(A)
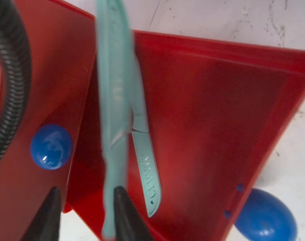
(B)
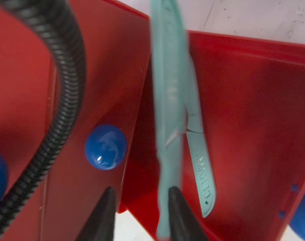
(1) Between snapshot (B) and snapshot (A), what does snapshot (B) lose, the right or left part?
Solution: Right.
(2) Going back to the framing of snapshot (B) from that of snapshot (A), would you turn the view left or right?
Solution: Left.
